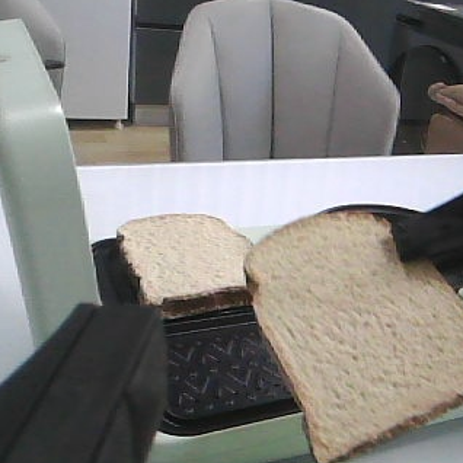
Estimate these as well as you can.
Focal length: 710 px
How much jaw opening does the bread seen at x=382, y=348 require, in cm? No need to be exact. About 10 centimetres.
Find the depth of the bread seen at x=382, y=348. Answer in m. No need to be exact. About 0.34 metres.
